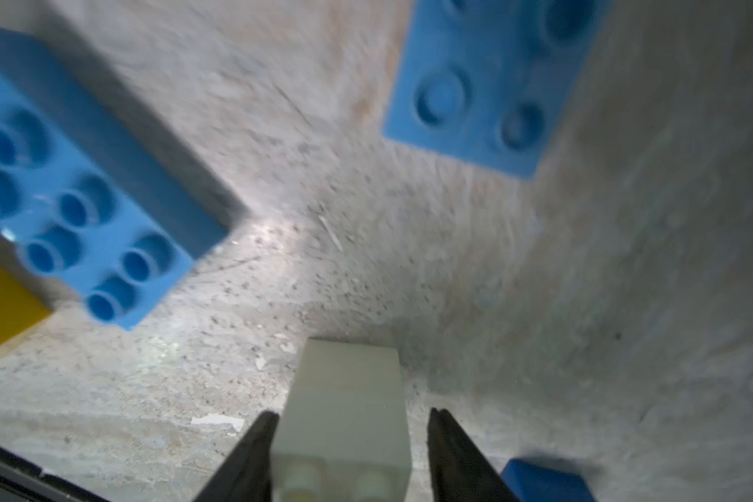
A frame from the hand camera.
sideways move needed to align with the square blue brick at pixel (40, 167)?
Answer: Left: 2.7 inches.
